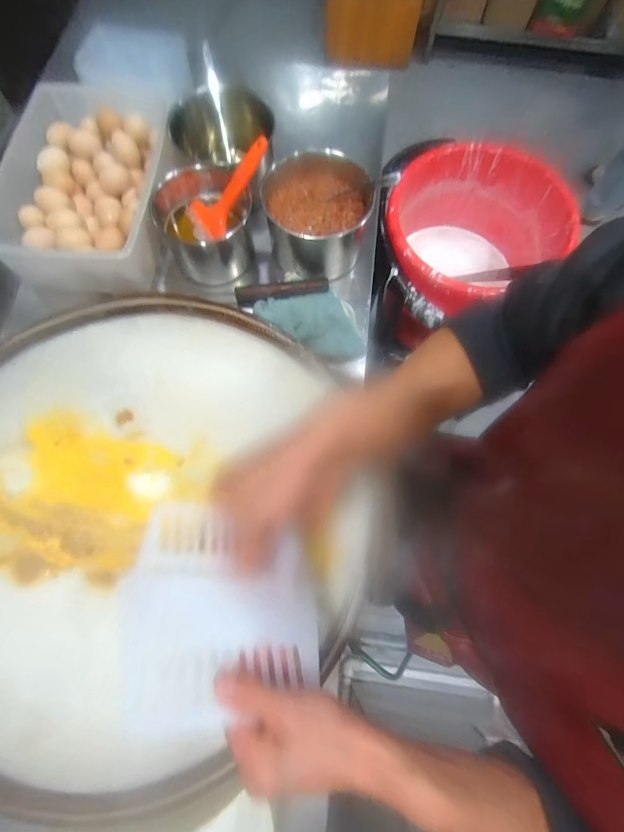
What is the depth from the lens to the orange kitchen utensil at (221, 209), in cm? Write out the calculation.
Edges: (261, 135), (209, 241)
True size across the view ≈ 18.2 cm
Size in the image = sqrt((261 - 209)^2 + (241 - 135)^2) = 118 px
Focal length ≈ 390 px
Distance from the camera = focal length * true size / size in the image = 390 * 18.2 / 118 = 60.2 cm
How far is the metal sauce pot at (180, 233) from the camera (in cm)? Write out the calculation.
Edges: (203, 165), (203, 287)
True size across the view ≈ 20.1 cm
Size in the image = 287 - 165 = 122 px
Distance from the camera = focal length * true size / size in the image = 390 * 20.1 / 122 = 64.3 cm
